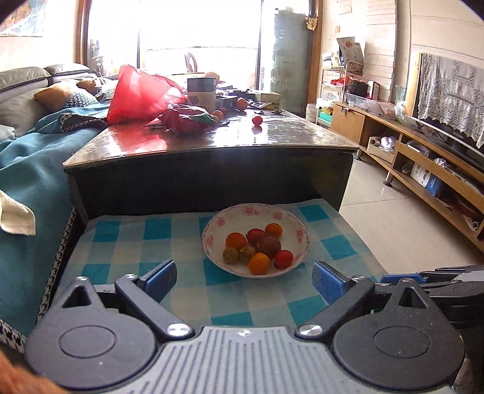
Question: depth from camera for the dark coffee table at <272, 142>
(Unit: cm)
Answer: 42 cm

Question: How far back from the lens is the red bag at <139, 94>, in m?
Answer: 0.58 m

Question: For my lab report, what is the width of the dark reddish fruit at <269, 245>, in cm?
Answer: 3 cm

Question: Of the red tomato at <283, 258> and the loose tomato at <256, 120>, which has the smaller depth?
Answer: the red tomato

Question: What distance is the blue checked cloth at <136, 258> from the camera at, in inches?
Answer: 14 in

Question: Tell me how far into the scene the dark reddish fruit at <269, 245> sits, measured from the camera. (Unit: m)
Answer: 0.34 m

